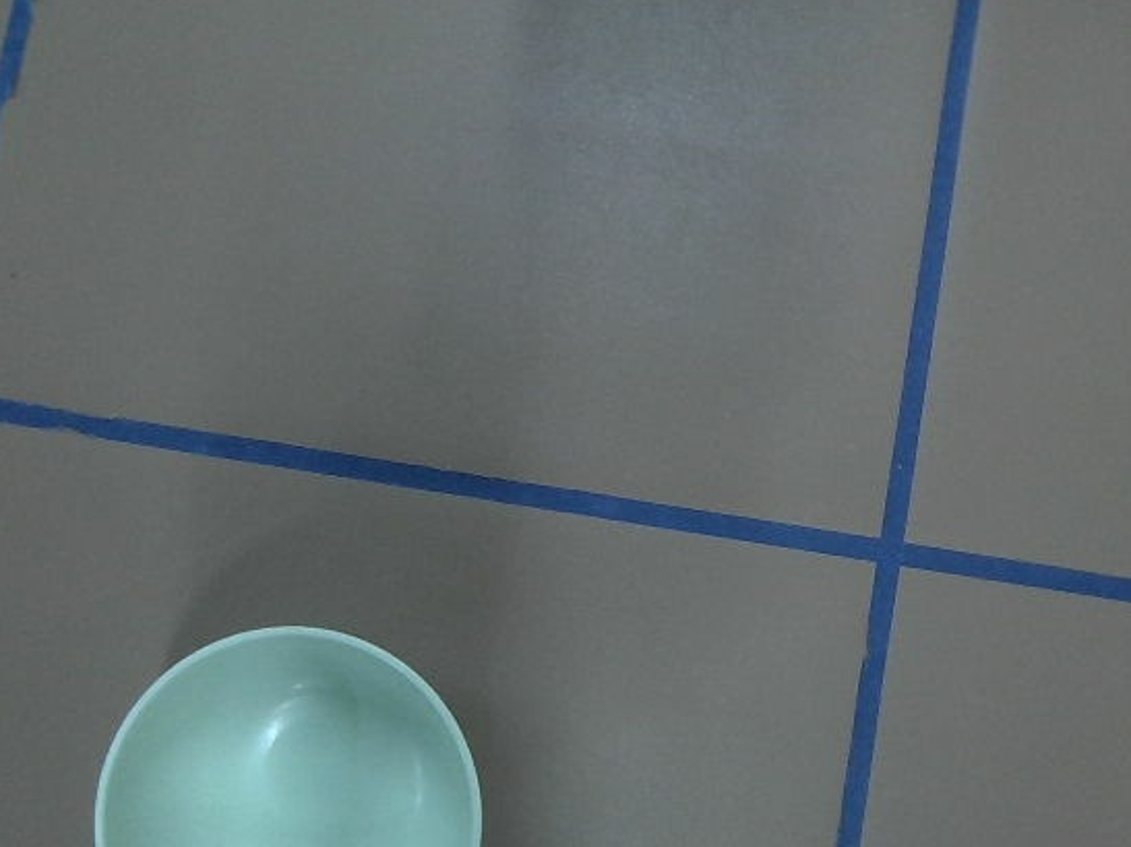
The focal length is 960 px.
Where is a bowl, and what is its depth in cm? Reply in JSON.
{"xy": [288, 806], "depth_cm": 37.9}
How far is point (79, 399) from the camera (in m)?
0.40
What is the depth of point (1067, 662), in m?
0.40
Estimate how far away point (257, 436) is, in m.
0.40
